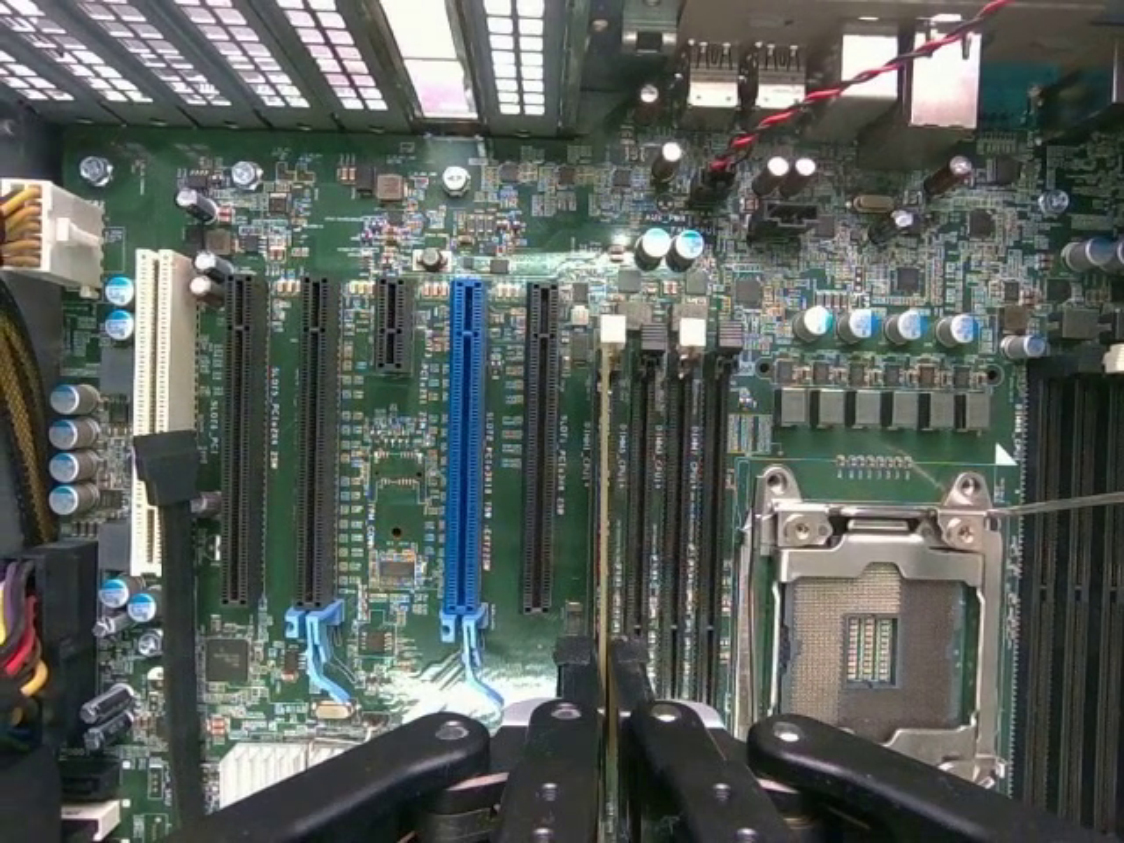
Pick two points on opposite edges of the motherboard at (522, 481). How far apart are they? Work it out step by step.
True span ~ 26.8 cm
Edge pixels: (72, 484), (1020, 478)
Span in the image = sqrt((1020 - 72)**2 + (484 - 478)**2) = 948 px
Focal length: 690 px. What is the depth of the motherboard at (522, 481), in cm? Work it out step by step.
Distance from the camera = focal length * true span / span in the image = 690 * 26.8 / 948 = 19.5 cm
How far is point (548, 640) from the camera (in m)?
0.196
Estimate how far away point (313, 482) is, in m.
0.188
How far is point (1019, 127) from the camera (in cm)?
19.7
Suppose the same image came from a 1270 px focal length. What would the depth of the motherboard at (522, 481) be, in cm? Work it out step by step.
Distance from the camera = focal length * true span / span in the image = 1270 * 26.8 / 948 = 35.9 cm
